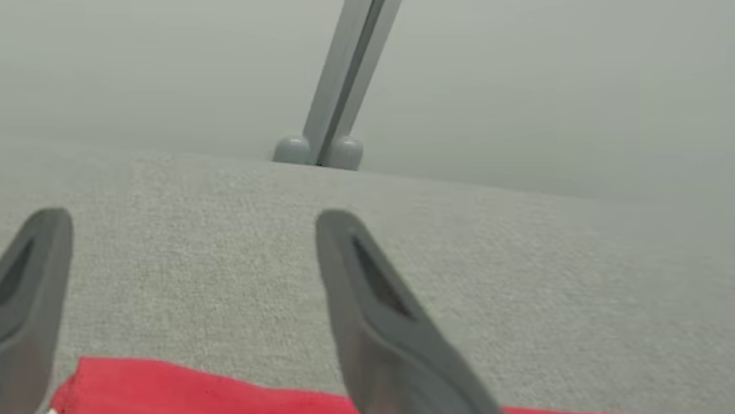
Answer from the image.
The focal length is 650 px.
**Question:** For this image, determine the depth of pixel (297, 59).
**Answer:** Close to 691 millimetres.

**Question:** How far from the camera would you say pixel (600, 324) is?
**Answer:** 376 millimetres.

**Question:** How far is pixel (96, 390) to pixel (600, 324)?
**Answer:** They're about 266 millimetres apart.

**Question:** Figure out whether pixel (84, 167) or pixel (273, 93) is nearer the camera.
**Answer:** Going with pixel (84, 167).

**Question:** How far are pixel (273, 93) and pixel (297, 59) from each other?
**Answer:** Roughly 46 millimetres in a straight line.

